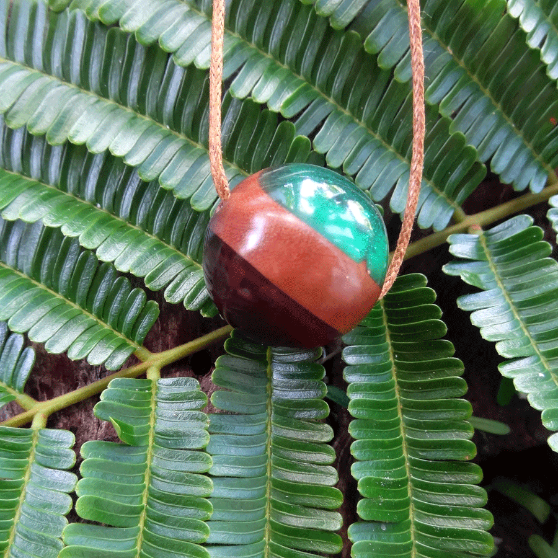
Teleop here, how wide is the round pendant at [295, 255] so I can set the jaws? 2.2cm.
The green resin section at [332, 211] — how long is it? 1.7cm.
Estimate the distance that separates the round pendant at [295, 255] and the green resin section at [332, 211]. 0.7cm.
